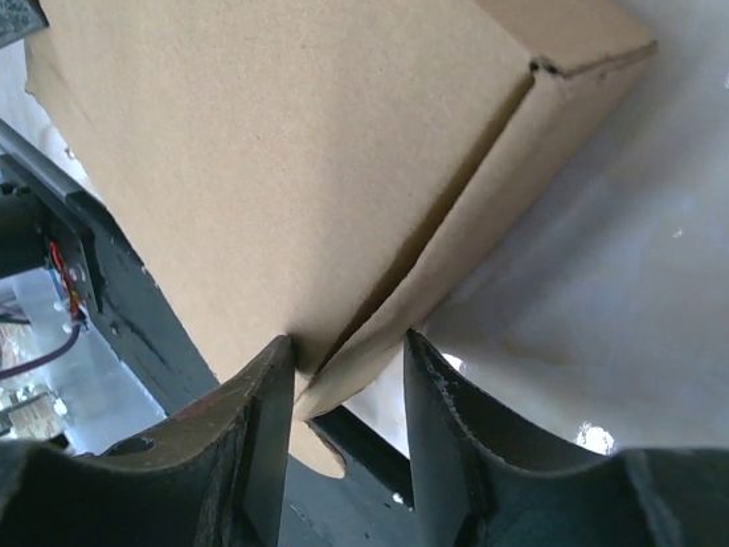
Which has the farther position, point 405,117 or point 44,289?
point 44,289

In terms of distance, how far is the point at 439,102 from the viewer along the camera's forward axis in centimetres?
8.3

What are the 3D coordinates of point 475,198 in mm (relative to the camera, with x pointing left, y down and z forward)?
(-19, -13, 88)

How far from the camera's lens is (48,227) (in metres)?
0.397

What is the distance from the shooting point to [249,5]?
0.110 metres

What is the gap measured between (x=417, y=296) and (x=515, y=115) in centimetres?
5.1

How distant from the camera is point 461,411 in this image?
0.090m

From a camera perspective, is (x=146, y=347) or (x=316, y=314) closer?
(x=316, y=314)

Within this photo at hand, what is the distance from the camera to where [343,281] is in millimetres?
120

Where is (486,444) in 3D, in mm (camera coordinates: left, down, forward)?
(-17, 24, 74)

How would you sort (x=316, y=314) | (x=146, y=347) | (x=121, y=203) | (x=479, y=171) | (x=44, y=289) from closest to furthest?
1. (x=479, y=171)
2. (x=316, y=314)
3. (x=121, y=203)
4. (x=146, y=347)
5. (x=44, y=289)

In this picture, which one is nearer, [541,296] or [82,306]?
[541,296]

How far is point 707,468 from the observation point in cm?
3.3

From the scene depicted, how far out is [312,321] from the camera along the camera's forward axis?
137 mm

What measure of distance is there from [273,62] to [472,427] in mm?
84

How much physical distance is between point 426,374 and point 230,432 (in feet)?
0.151

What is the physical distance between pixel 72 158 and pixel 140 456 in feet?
1.107

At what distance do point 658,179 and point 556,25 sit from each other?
0.118 feet

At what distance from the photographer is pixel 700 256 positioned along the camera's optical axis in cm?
9.2

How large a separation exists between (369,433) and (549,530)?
152 millimetres

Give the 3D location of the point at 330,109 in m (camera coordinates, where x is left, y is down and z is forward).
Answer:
(0.007, -0.033, 0.103)

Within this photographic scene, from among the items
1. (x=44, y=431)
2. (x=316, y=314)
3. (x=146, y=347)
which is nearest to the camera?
(x=316, y=314)

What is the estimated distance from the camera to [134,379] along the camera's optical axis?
394 mm
